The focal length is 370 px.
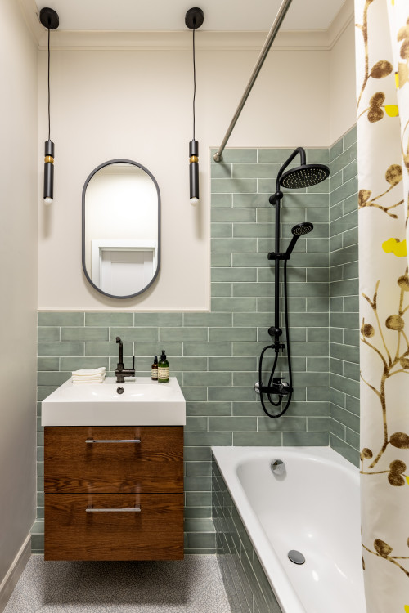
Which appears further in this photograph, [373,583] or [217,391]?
[217,391]

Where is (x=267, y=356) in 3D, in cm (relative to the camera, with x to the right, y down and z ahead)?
(37, 29, 212)

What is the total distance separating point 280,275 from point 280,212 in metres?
0.36

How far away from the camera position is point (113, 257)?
6.88ft

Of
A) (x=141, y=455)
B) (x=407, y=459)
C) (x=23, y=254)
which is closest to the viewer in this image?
(x=407, y=459)

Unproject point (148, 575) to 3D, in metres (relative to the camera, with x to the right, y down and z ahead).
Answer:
(-0.28, 1.34, 1.82)

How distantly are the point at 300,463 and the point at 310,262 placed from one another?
1.12 metres

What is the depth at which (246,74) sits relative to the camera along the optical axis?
83.9 inches

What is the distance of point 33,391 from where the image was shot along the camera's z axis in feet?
6.66

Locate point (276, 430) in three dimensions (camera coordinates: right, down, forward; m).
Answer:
(0.42, 0.72, 2.13)

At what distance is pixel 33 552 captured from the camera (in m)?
1.97

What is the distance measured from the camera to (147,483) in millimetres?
1556

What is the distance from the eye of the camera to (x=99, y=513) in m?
1.54

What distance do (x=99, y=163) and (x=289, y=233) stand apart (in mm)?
1163

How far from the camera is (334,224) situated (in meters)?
2.07

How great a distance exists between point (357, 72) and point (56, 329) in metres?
1.90

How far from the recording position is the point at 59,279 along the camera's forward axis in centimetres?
209

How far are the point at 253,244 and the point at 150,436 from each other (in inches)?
46.5

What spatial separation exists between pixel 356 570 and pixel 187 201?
1983 millimetres

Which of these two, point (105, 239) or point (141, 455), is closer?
point (141, 455)

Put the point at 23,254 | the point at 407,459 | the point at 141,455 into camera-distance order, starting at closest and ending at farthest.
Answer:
the point at 407,459 < the point at 141,455 < the point at 23,254

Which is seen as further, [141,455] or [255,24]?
[255,24]

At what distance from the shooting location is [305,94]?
2.14 metres
